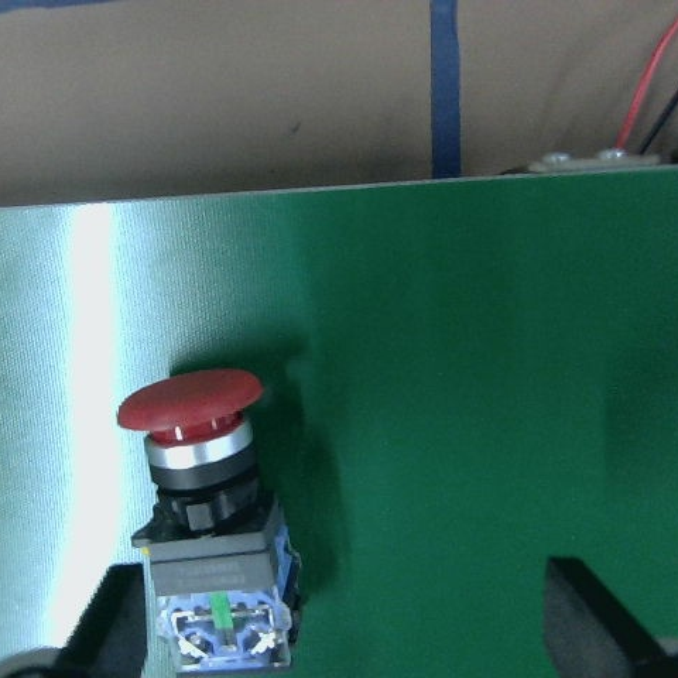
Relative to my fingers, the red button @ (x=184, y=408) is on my left.
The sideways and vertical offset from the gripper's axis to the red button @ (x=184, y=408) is 38 millimetres to the left and 40 millimetres up.
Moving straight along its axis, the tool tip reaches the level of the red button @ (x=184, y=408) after 5 millimetres.
